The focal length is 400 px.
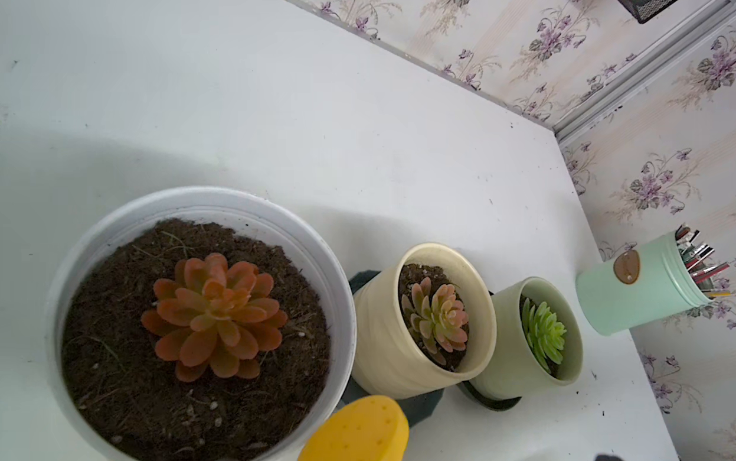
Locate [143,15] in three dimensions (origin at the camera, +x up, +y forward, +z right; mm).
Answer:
(180, 398, -198)

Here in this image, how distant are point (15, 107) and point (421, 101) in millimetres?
437

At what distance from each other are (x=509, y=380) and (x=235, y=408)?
257mm

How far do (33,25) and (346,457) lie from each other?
1.255 ft

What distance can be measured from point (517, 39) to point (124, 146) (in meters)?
0.614

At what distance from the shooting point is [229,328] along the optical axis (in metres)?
0.199

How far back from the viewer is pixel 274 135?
41.4cm

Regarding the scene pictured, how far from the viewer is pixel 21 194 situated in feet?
0.939

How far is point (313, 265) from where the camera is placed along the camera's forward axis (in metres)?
0.245

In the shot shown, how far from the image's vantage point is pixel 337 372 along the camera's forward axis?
0.214 m

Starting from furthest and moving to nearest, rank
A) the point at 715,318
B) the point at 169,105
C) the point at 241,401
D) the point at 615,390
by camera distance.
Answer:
the point at 715,318 → the point at 615,390 → the point at 169,105 → the point at 241,401

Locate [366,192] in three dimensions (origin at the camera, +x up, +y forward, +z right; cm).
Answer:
(3.9, 44.9, 0.1)

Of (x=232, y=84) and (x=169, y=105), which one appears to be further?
(x=232, y=84)

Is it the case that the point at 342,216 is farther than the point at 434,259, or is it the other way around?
the point at 342,216

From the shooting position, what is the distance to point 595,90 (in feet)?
2.667

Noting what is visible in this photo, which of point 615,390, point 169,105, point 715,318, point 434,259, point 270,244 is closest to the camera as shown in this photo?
point 270,244

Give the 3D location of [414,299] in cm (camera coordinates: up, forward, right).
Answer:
(-5.1, 30.8, 3.8)

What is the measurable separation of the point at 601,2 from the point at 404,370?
2.240ft

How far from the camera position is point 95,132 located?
1.075 ft

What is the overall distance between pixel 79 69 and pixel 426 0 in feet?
1.463

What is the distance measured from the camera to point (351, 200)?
16.96 inches

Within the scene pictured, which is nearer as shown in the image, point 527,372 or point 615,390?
point 527,372

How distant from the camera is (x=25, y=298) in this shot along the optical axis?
0.861ft
